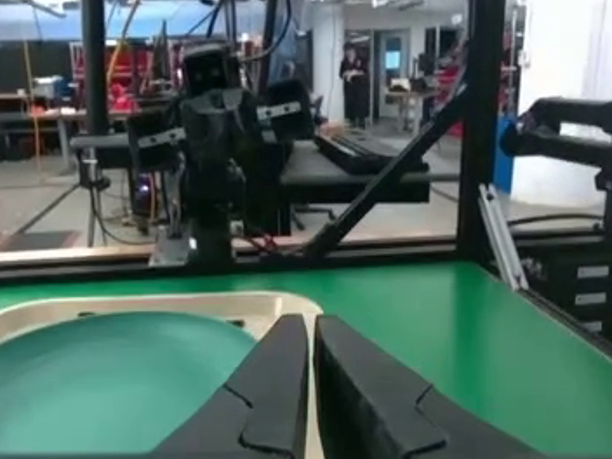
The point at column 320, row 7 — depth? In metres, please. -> 5.053 metres
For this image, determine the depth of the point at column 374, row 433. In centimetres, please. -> 6.8 centimetres
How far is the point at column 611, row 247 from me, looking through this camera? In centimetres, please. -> 83.6 centimetres
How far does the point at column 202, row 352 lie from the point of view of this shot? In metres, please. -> 0.489 metres
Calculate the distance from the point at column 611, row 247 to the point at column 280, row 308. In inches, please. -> 20.1 inches
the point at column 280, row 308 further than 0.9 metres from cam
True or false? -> False
